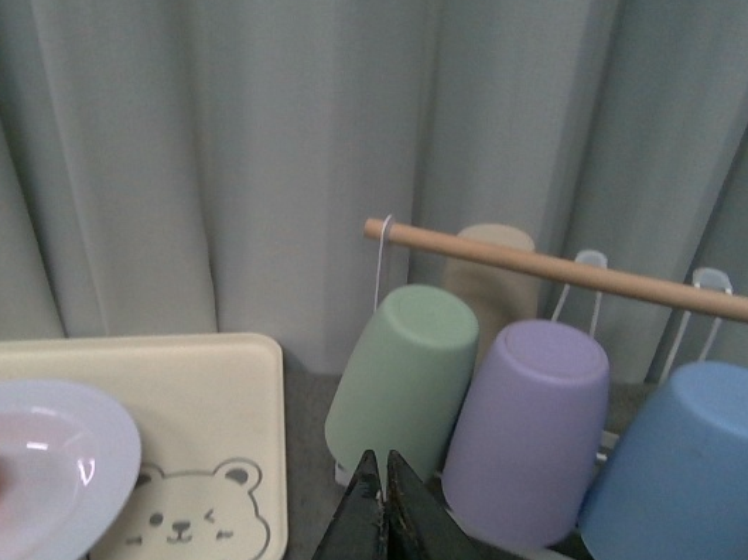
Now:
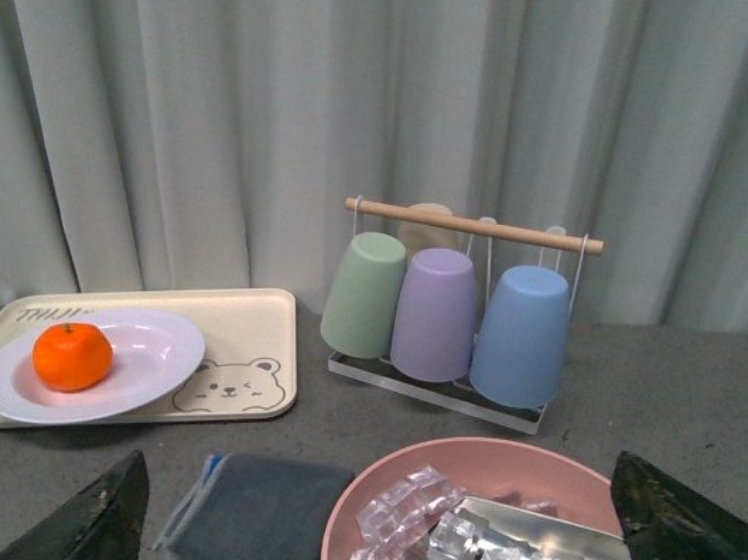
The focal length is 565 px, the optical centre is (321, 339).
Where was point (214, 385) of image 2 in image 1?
[156, 516]
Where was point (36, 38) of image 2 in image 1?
out of view
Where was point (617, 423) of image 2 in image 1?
out of view
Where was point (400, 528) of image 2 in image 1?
out of view
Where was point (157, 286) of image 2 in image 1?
[83, 329]
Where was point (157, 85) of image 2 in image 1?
[53, 29]
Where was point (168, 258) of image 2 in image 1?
[97, 293]
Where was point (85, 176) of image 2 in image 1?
out of view
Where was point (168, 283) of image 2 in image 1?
[100, 327]
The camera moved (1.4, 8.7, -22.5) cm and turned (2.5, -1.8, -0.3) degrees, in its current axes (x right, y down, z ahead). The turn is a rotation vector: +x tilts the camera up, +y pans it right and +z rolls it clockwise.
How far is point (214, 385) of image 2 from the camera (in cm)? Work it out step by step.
In image 1: (156, 516)
Lens distortion: small
With the camera's turn undone = (156, 516) rotated by (-2.5, 1.8, 0.3) degrees = (172, 541)
Disparity in y = 541 - 385 = 156 px
Pixels from centre = 541 - 339 = 202 px
Depth = (focal length · move down - pixels from centre · move ahead) / disparity = (565 · 8.7 - 202 · (-22.5)) / 156 = (4915.5 - (-4545)) / 156 = 9460.5 / 156 = 60.6 cm
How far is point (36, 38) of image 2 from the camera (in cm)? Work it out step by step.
In image 1: out of view, so can't triangulate
Depth by eye ≈ 56.7 cm
